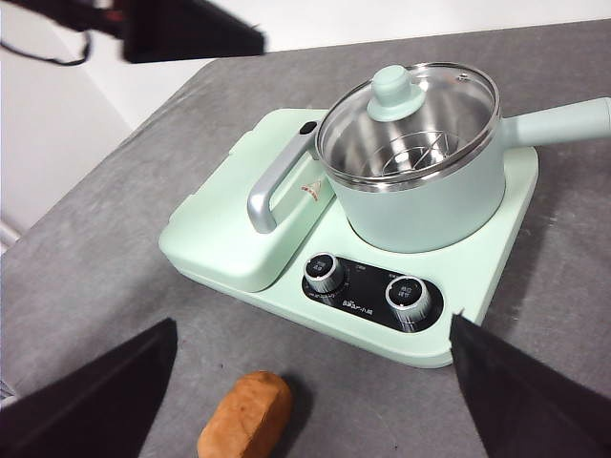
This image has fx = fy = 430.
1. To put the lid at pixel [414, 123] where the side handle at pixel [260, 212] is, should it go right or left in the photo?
left
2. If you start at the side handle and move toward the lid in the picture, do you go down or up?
up
